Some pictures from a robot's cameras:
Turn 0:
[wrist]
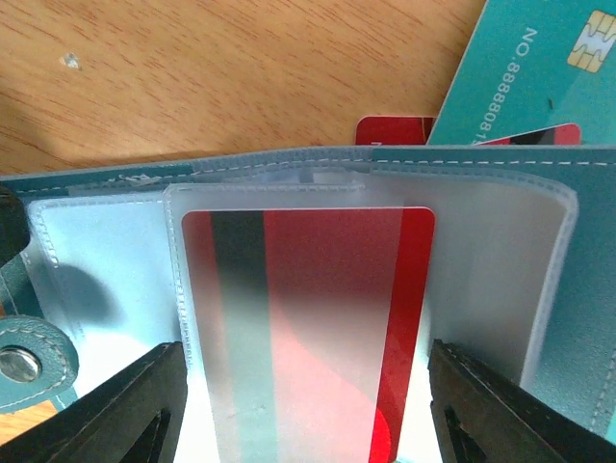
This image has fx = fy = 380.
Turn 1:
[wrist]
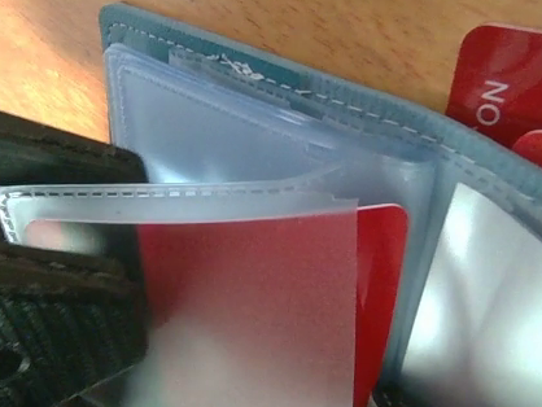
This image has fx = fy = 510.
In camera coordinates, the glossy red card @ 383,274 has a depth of 7.6 cm.
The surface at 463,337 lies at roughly 7.5 cm from the camera.
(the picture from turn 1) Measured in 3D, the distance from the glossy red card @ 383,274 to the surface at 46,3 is 11.5 cm.
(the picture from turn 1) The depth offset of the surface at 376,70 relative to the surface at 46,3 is -5.8 cm.
